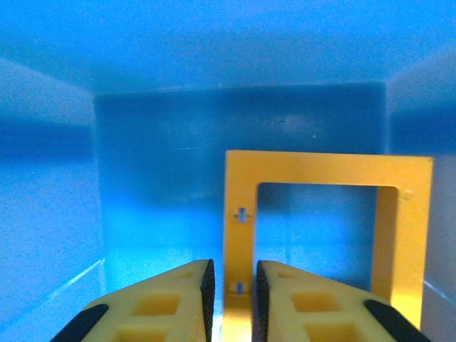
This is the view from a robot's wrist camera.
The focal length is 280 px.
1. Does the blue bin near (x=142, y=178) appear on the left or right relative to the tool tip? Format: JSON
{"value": "left"}
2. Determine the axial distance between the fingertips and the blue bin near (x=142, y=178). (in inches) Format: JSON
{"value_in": 1.5}
